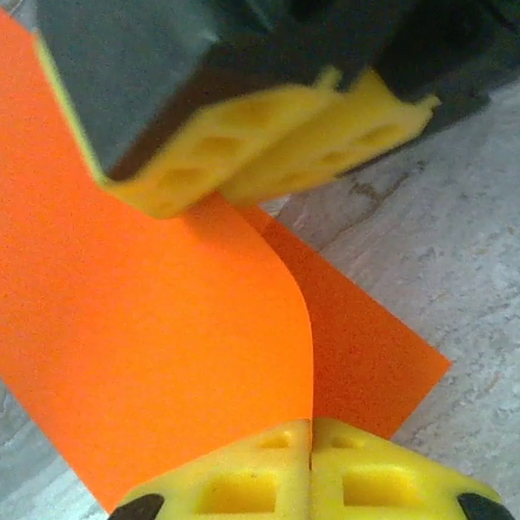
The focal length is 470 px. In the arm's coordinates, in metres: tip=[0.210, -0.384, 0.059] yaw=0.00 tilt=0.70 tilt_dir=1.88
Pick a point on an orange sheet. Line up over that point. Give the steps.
Orange sheet: at (150, 340)
Where the gripper would land: (342, 424)
Gap right in the picture ≈ -0.053 m
Gap up in the picture ≈ 0.023 m
Picture right, in the arm's axes = (cos(yaw), sin(yaw)) = (cos(0.00), sin(0.00)) = (1.000, 0.000)
Picture up, in the arm's axes = (-sin(yaw), cos(yaw)) = (0.000, 1.000)
Move = gap right × picture right + gap up × picture up = -0.053 × (1.000, 0.000) + 0.023 × (0.000, 1.000) = (-0.053, 0.023) m
Goal = tip + move = (0.210, -0.384) + (-0.053, 0.023) = (0.157, -0.361) m
Distance to move = √((-0.053)² + 0.023²) = 0.058 m
Lined up before moving (within 0.02 m)? 0.058 ≥ 0.02, so no
